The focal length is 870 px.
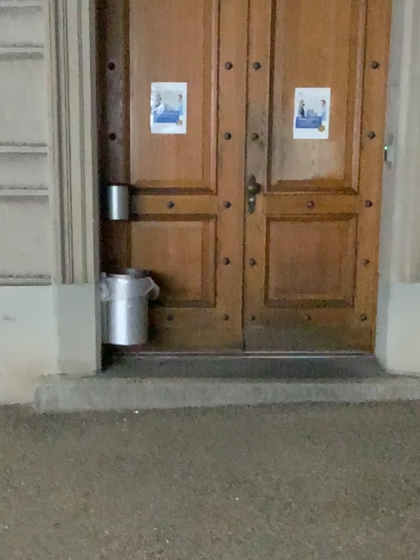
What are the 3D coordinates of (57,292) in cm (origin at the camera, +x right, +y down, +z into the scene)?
(-87, 7, 493)

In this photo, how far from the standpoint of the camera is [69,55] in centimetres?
473

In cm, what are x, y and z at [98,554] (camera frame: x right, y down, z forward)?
(-42, 104, 326)

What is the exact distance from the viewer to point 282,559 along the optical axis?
3226 mm

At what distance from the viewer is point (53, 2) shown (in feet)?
15.4

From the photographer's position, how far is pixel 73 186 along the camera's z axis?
486 centimetres

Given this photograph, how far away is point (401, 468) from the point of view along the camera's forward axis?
403 centimetres

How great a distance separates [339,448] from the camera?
14.1 feet

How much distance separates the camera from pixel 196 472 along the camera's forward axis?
404 centimetres

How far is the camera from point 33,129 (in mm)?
4812

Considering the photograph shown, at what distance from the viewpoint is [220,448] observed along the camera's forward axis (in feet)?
14.2
